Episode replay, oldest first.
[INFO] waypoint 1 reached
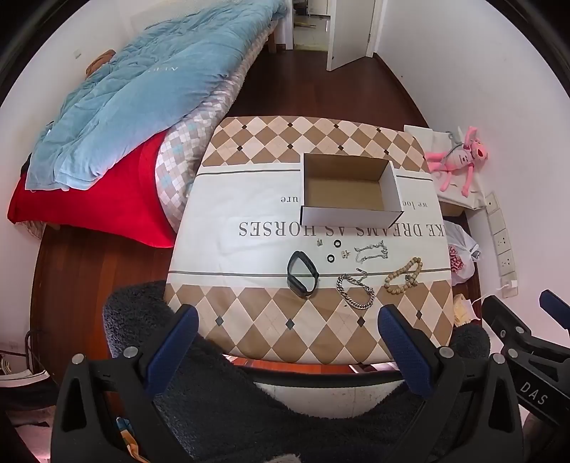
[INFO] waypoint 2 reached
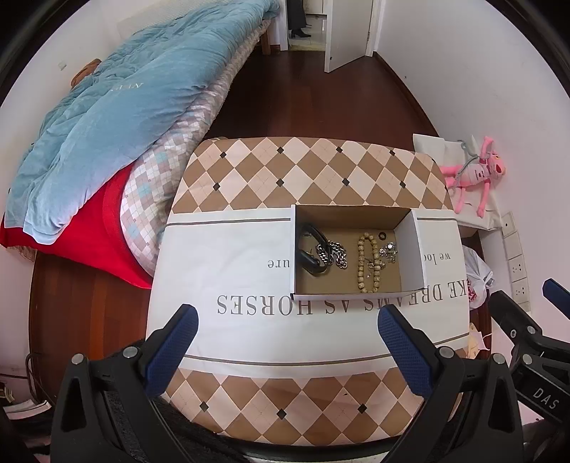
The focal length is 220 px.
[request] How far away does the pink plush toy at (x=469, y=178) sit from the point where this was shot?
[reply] 62.5 cm
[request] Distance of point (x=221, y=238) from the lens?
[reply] 36.0 cm
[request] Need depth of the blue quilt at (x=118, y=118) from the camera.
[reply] 30.5 cm
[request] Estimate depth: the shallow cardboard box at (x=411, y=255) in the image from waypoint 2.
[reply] 28.7 cm
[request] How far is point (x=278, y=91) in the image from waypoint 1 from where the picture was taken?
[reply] 130.9 cm
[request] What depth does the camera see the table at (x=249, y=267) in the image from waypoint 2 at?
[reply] 33.9 cm
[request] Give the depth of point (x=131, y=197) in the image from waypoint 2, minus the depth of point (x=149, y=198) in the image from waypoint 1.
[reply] -11.9 cm
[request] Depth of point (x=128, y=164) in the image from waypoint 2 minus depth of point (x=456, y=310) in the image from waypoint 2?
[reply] 8.5 cm
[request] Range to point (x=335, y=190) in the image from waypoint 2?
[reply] 38.4 cm
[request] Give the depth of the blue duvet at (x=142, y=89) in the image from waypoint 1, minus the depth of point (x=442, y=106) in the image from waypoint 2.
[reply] -45.1 cm
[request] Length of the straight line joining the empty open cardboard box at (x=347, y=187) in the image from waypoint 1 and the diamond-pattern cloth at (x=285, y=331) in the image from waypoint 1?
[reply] 31.2 cm
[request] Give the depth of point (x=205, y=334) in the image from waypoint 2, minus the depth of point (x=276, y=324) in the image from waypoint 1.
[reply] -4.9 cm
